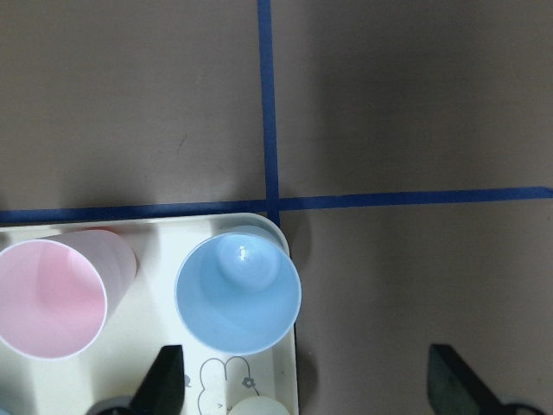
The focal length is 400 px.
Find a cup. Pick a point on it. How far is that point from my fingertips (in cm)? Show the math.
Where the fingertips would meet: pixel (309, 352), depth ≈ 16.0 cm
Cup: pixel (64, 283), depth ≈ 30.3 cm
Forward = object depth - fingertip depth = 30.3 - 16.0 = 14.3 cm
Right of the fingertips ≈ -17.4 cm
Down from the fingertips ≈ -0.2 cm
Distance = √(forward² + right² + down²) = √(14.3² + (-17.4)² + (-0.2)²) = 22.5 cm
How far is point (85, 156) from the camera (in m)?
0.314
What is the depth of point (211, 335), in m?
0.256
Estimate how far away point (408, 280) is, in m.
0.330
